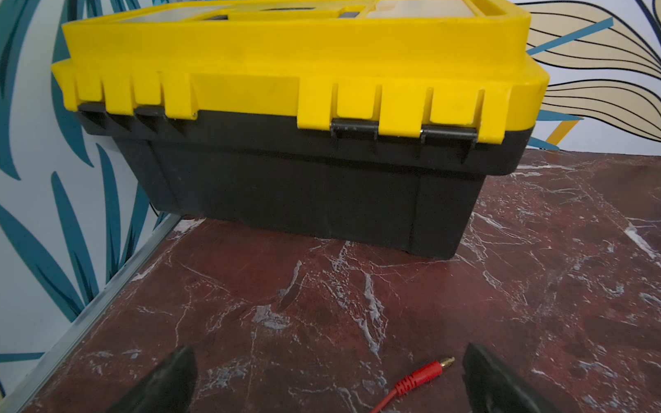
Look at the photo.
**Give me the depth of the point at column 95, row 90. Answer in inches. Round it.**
around 8 inches

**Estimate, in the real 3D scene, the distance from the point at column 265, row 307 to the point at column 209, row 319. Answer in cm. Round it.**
around 5 centimeters

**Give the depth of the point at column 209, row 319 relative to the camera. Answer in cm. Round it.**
around 22 centimeters

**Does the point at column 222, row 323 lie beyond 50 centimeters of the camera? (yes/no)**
no

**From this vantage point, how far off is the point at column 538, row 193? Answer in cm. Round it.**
around 32 centimeters

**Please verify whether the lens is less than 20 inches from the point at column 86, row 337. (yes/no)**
yes

